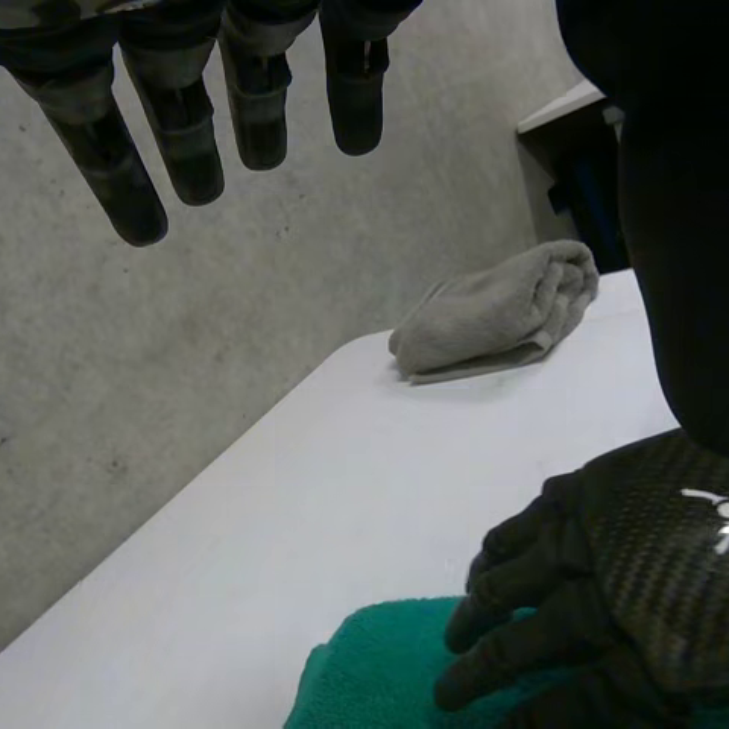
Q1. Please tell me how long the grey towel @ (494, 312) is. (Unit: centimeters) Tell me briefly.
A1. The span of the grey towel @ (494, 312) along its longest direction is 24.0cm.

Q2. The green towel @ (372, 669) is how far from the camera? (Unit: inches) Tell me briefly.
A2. The camera is separated from the green towel @ (372, 669) by 10.9in.

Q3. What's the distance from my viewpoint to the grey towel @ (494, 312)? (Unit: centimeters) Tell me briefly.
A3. Looking through the camera, the grey towel @ (494, 312) is about 58.6cm away.

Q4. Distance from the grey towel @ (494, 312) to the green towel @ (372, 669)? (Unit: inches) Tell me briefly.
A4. The distance of the green towel @ (372, 669) from the grey towel @ (494, 312) is about 15.2in.

